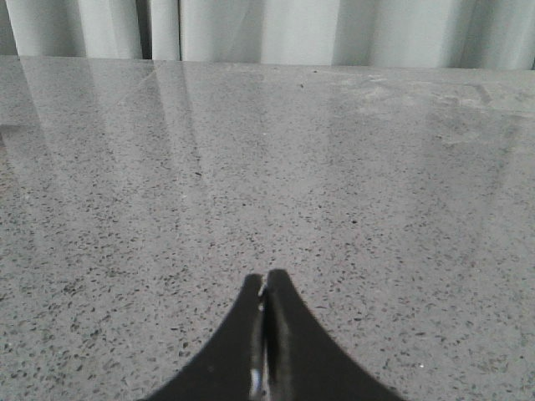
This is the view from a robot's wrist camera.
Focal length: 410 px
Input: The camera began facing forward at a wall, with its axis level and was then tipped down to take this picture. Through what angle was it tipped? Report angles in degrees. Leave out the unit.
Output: 32
